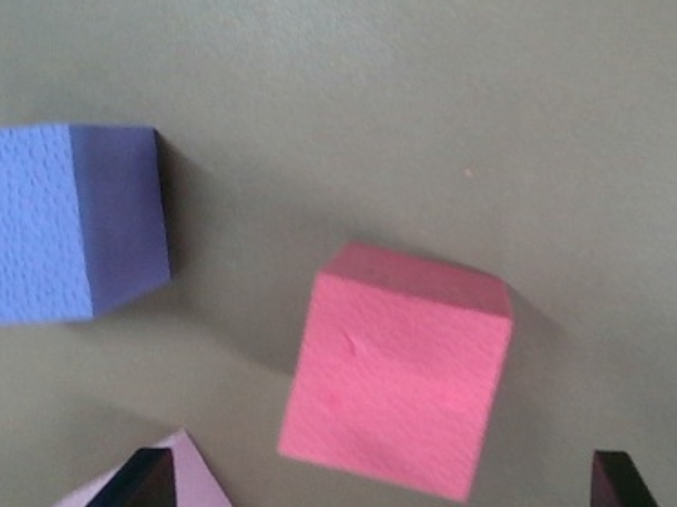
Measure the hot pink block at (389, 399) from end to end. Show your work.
Real size ≈ 7.8 cm
Endpoints: (370, 476), (425, 259)
Apparent size = sqrt((425 - 370)^2 + (476 - 259)^2) = 224 px
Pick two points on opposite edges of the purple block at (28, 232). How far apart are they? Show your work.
Real size ≈ 6.0 cm
Endpoints: (21, 128), (35, 321)
Apparent size = sqrt((35 - 21)^2 + (321 - 128)^2) = 194 px
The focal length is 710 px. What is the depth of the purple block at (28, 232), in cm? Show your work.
Depth = focal length * real size / apparent size = 710 * 6.0 / 194 = 22.0 cm
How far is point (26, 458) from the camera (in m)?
0.289
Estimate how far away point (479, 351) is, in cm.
21.1
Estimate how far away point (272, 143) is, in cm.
26.8
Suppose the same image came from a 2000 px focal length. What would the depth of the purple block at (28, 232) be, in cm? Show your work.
Depth = focal length * real size / apparent size = 2000 * 6.0 / 194 = 61.9 cm
